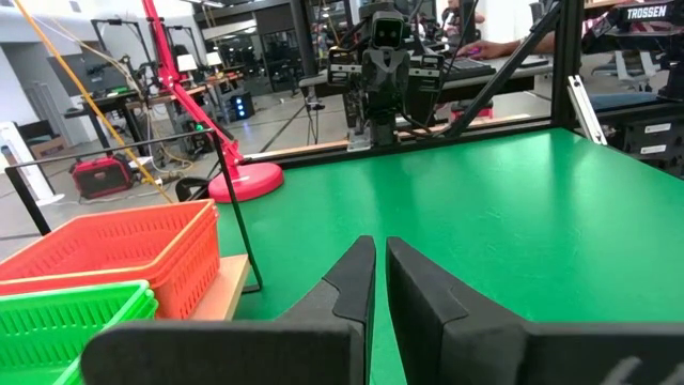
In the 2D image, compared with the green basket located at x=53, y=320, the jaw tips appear higher.
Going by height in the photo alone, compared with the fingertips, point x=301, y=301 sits lower.
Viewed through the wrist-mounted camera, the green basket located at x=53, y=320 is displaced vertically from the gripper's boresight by 99 mm down.
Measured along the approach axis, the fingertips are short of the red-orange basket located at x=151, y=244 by 207 mm.
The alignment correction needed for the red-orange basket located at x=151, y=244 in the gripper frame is 203 mm to the left and 106 mm down.
